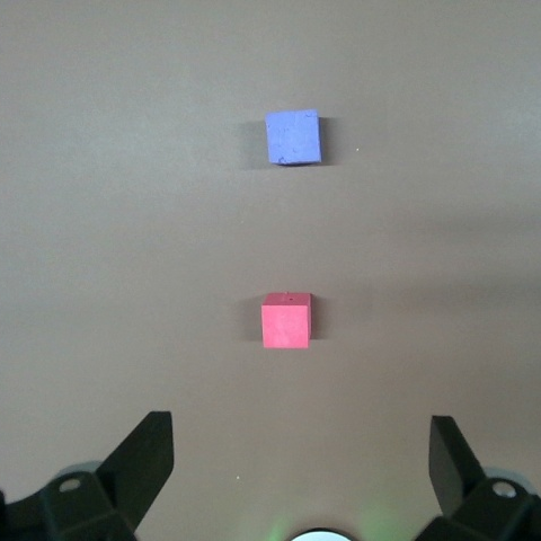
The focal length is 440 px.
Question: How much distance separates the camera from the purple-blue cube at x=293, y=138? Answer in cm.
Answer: I'd estimate 51.8 cm.

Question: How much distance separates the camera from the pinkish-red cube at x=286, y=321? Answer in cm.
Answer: I'd estimate 57.3 cm.

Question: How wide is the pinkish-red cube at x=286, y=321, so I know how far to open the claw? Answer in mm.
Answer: Roughly 65 mm.

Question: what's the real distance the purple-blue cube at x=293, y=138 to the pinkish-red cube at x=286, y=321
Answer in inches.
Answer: I'd say 9.1 in.

